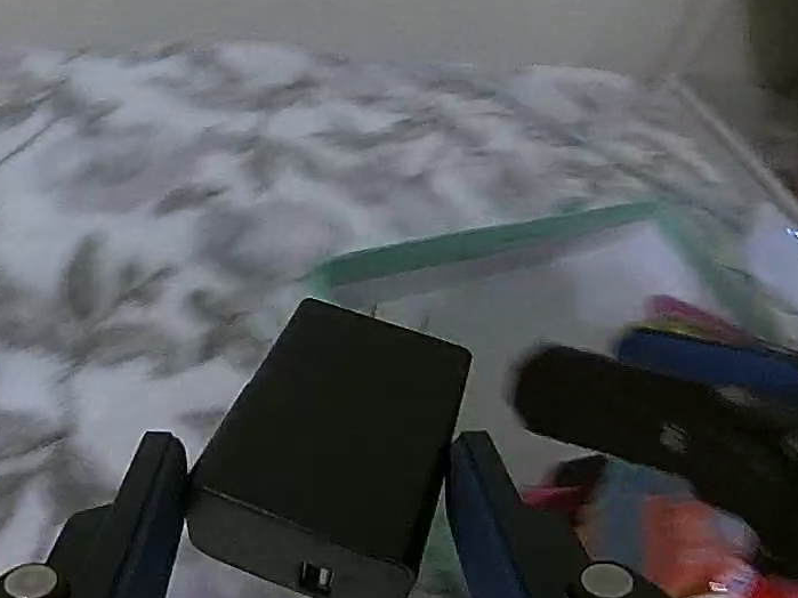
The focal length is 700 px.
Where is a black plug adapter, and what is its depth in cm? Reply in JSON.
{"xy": [315, 483], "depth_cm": 10.9}
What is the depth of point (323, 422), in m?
0.118
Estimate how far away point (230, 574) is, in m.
0.188
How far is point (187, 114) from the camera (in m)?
0.330
